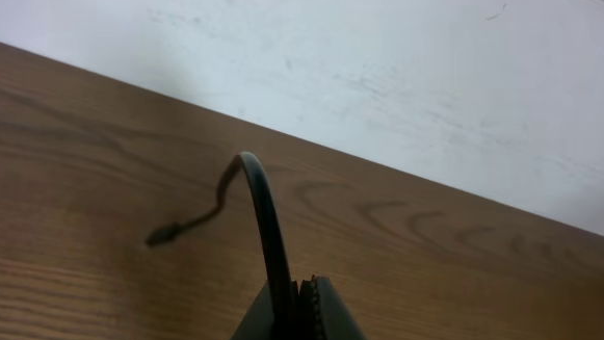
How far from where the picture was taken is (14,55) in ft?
1.471

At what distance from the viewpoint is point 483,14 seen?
0.378 metres

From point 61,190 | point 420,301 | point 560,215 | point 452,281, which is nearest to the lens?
point 61,190

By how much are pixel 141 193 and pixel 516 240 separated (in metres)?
0.673

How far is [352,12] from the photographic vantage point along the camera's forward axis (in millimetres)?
387

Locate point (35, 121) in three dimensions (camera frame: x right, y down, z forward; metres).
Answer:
(-0.332, -0.061, 0.415)

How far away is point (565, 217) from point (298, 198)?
0.621m

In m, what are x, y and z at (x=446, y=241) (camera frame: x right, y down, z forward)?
(0.250, 0.124, 0.582)

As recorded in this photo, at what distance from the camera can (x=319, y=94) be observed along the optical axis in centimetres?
49.0

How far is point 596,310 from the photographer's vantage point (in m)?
0.644

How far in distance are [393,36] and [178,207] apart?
13.38 inches

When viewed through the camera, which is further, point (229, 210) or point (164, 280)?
point (229, 210)

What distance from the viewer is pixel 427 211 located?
1.976ft

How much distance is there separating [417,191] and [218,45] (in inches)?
16.46

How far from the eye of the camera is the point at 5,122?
0.401m

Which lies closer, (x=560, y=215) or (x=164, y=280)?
(x=164, y=280)

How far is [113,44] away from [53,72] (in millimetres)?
101

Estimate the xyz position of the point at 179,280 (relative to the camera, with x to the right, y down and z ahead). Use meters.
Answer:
(-0.142, 0.128, 0.386)

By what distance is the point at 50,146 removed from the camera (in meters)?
0.406

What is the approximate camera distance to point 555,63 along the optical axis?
1.387ft

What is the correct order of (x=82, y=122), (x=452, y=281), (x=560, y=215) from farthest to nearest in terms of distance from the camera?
(x=560, y=215) > (x=452, y=281) > (x=82, y=122)

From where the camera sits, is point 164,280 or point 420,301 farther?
point 420,301

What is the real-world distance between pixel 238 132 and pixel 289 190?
12.2cm
